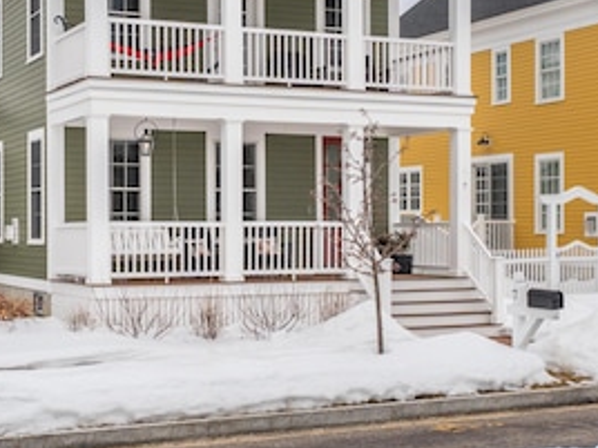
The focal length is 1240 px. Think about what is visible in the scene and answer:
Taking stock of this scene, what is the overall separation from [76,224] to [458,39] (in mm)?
7091

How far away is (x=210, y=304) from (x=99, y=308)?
5.32 ft

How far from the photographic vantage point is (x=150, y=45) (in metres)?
20.3

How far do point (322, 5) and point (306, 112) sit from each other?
3.72 m

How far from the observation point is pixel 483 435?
12208mm

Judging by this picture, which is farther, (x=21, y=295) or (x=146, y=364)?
(x=21, y=295)

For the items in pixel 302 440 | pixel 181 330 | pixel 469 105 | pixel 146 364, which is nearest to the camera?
pixel 302 440

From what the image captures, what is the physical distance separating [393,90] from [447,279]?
3252 mm

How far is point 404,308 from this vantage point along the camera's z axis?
63.4 ft

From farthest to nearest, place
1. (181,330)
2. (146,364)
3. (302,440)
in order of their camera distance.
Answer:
(181,330) → (146,364) → (302,440)

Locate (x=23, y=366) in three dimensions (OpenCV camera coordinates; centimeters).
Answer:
(-321, 166, 1440)

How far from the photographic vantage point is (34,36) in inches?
833

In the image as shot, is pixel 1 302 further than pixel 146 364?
Yes

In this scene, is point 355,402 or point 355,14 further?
point 355,14

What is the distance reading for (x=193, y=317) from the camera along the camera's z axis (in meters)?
17.8

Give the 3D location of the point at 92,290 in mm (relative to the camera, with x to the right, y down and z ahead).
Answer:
(-2967, 963, 17777)

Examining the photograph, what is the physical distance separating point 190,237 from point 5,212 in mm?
4656

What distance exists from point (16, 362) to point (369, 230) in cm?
501

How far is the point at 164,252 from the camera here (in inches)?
729

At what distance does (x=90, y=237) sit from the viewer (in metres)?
18.0

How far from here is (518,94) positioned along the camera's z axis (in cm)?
3201

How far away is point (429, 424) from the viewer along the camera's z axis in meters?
13.0

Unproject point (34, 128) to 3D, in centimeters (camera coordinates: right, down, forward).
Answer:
(-452, -163, 2091)
